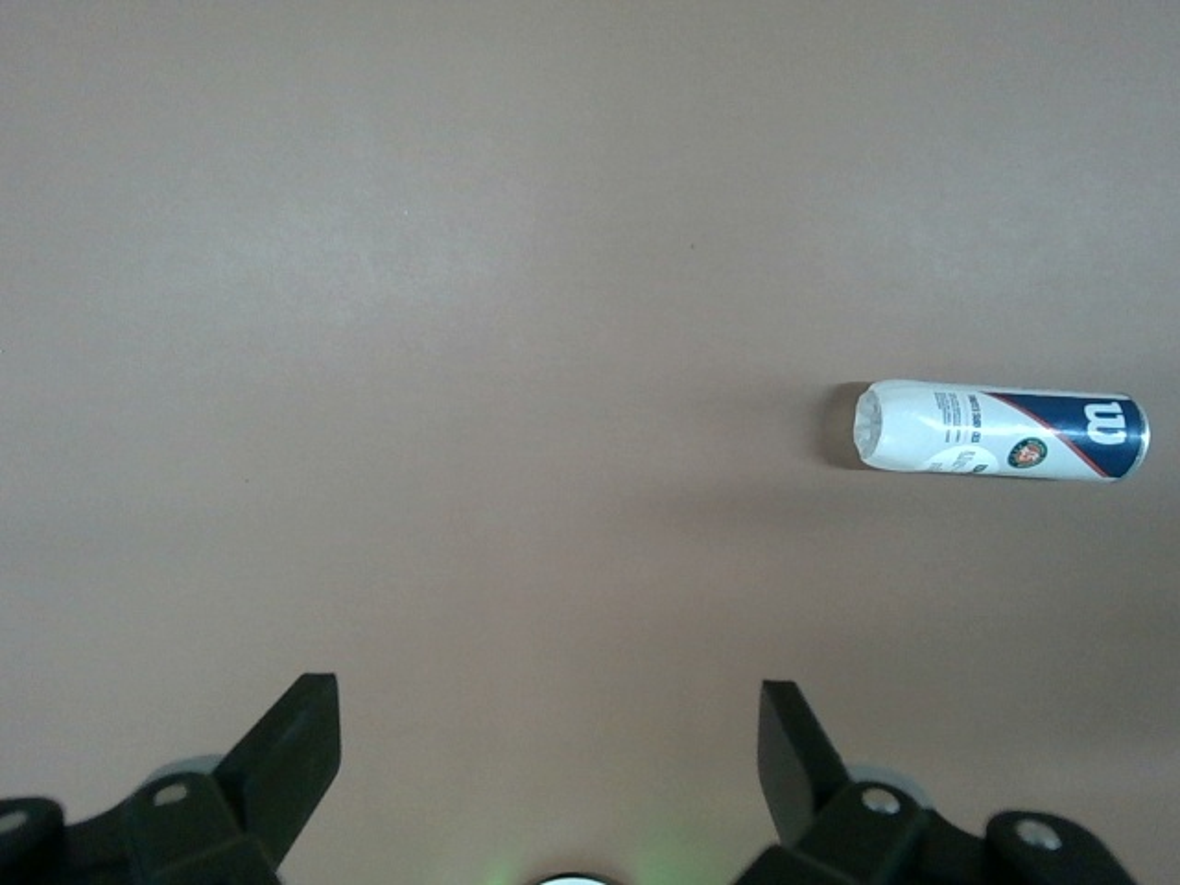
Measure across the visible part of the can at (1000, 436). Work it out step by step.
True size ≈ 6.9 cm
Edges: (998, 477), (1003, 392)
Size in pixels = √((1003 − 998)² + (477 − 392)²) = 85 px
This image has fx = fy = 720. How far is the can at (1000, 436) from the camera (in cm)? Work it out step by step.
Depth = focal length × true size / size in pixels = 720 × 6.9 / 85 = 58.4 cm
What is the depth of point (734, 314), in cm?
61.0
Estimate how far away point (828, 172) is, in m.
0.59
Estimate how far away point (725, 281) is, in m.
0.60
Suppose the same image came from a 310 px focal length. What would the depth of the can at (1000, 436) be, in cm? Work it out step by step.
Depth = focal length × true size / size in pixels = 310 × 6.9 / 85 = 25.2 cm
